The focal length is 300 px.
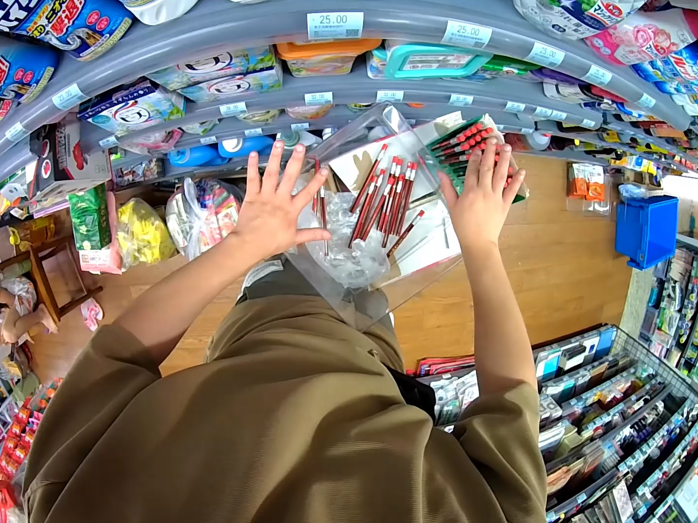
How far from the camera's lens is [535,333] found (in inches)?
63.69

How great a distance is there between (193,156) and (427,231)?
0.748 metres

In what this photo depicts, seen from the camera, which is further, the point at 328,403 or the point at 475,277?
the point at 475,277

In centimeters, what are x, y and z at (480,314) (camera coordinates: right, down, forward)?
(18.8, 7.6, 40.1)

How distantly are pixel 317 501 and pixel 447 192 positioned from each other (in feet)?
1.457

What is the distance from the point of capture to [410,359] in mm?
1596

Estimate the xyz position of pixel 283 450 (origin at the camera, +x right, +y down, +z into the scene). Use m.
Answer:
(-0.053, 0.153, 0.206)

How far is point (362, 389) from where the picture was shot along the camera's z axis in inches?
11.62

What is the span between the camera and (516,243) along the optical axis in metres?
1.492

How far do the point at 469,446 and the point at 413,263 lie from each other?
437mm

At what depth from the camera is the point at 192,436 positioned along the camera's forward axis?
193 millimetres

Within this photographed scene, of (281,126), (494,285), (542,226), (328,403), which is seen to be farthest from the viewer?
(542,226)

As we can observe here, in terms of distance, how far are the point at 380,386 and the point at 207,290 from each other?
23.6 centimetres

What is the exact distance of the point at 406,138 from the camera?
0.566 m

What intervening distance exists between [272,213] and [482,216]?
1.001 feet

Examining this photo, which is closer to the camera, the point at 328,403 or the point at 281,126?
the point at 328,403

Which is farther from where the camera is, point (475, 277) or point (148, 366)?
point (475, 277)

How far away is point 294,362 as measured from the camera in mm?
291

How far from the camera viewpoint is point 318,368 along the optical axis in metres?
0.290

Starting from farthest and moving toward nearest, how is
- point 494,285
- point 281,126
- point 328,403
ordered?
point 281,126 → point 494,285 → point 328,403

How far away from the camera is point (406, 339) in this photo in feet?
5.144

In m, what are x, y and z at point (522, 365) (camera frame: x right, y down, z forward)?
(0.230, 0.139, 0.338)

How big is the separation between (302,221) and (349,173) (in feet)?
0.460
